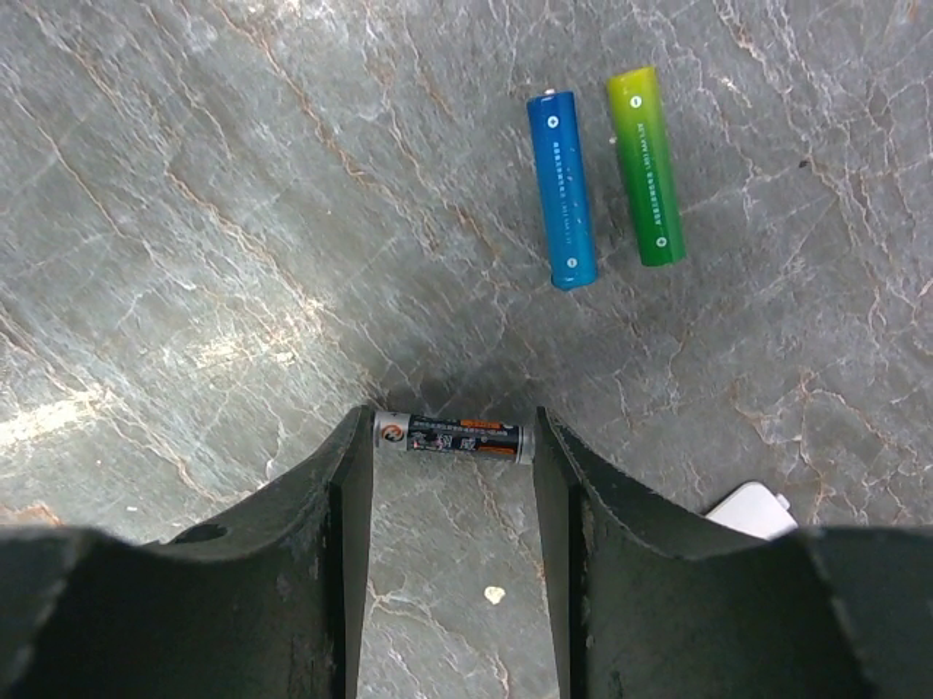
### What's the end-to-end length of the green battery at (x=633, y=91)?
About 0.042 metres, I think.

### Actual length of the blue battery at (x=551, y=112), please.
0.042 metres end to end.

### Let's figure out how wide the green battery at (x=633, y=91) is.
Best guess: 0.010 metres.

### Estimate the true distance between the green battery at (x=633, y=91) and the blue battery at (x=551, y=112).
Straight line: 0.017 metres.

